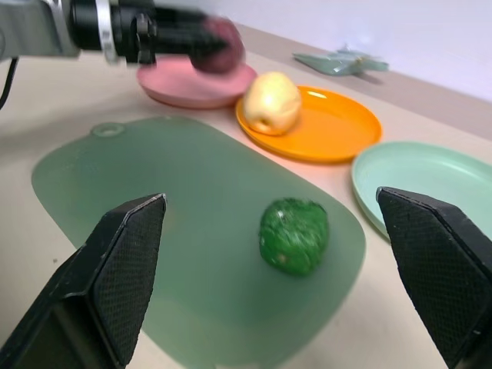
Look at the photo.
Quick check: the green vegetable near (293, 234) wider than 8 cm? no
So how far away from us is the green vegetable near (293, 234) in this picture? approximately 20.9 cm
